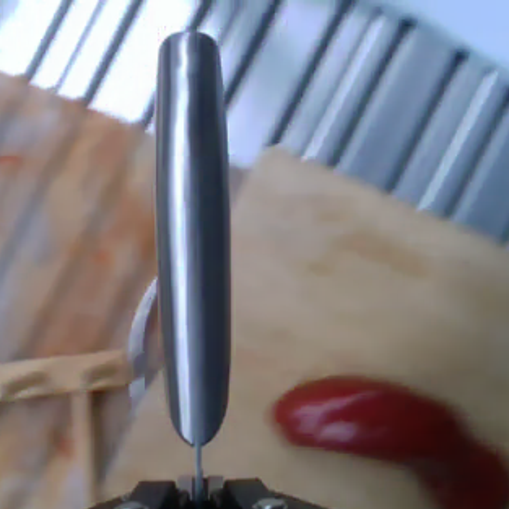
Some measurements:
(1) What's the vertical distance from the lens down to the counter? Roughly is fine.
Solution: 41 cm.
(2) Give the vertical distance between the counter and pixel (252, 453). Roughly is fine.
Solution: 3 cm.
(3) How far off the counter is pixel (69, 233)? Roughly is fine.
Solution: 0 cm.
